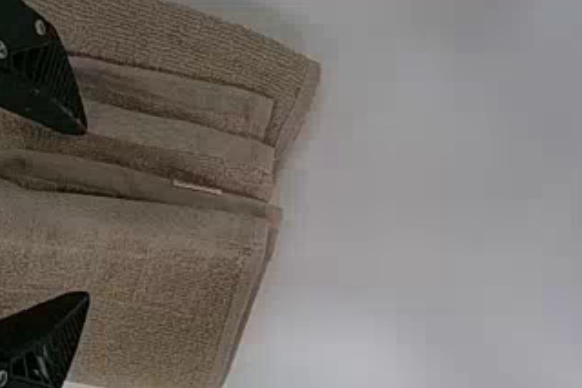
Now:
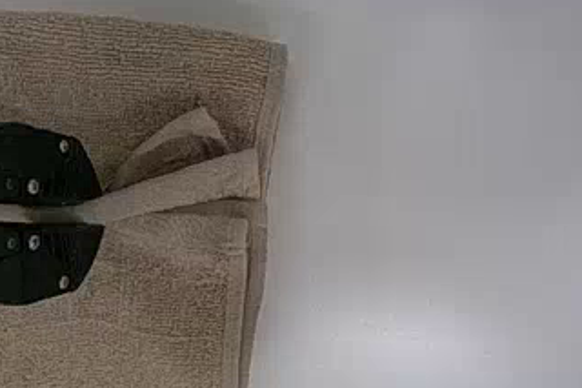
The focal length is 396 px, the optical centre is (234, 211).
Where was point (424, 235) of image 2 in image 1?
[395, 210]
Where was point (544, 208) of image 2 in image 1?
[497, 202]
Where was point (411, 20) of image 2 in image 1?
[416, 11]
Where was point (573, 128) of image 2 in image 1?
[530, 134]
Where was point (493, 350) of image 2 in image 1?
[437, 328]
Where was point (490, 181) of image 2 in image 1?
[457, 169]
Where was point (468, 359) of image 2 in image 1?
[414, 334]
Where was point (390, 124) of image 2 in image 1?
[382, 101]
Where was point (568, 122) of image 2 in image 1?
[526, 128]
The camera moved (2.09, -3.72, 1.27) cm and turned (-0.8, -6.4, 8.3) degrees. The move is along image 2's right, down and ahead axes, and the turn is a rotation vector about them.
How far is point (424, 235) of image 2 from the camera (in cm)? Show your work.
Match in image 1: (395, 210)
Lens distortion: small
Corrected for the turn = (395, 210) rotated by (0.8, 6.4, -8.3) degrees = (447, 176)
Shift in y = 176 - 235 = -59 px
Pixels from centre = 176 - 211 = -35 px
Depth = (focal length × move down - pixels from centre × move ahead) / shift = (396 × (-3.72) - (-35) × 1.27) / (-59) = (-1473.12 - (-44.45)) / (-59) = -1428.67 / (-59) = 24.2 cm
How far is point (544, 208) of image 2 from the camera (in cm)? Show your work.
Match in image 1: (497, 202)
Lens distortion: small
Corrected for the turn = (497, 202) rotated by (0.8, 6.4, -8.3) degrees = (561, 151)
Shift in y = 151 - 208 = -57 px
Pixels from centre = 151 - 211 = -60 px
Depth = (focal length × move down - pixels from centre × move ahead) / shift = (396 × (-3.72) - (-60) × 1.27) / (-57) = (-1473.12 - (-76.2)) / (-57) = -1396.92 / (-57) = 24.5 cm
